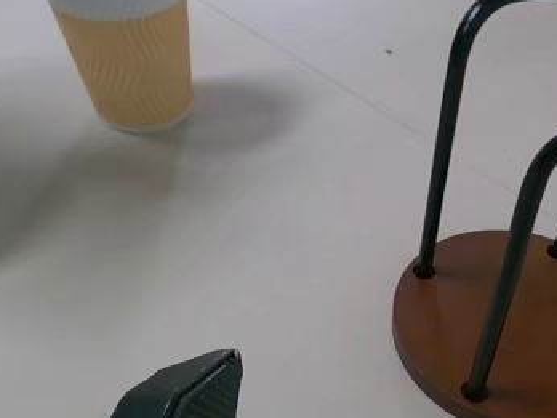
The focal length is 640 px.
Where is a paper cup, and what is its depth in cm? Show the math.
Location: (128, 69)
Edge pixels: (61, 30), (188, 24)
Size in pixels = √((188 − 61)² + (30 − 24)²) = 127 px
True size ≈ 6.2 cm
Depth = focal length × true size / size in pixels = 640 × 6.2 / 127 = 31.2 cm
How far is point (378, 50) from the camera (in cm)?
42.9
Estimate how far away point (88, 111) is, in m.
0.362
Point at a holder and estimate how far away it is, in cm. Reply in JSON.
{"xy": [541, 381], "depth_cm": 23.7}
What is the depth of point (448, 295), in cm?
26.5
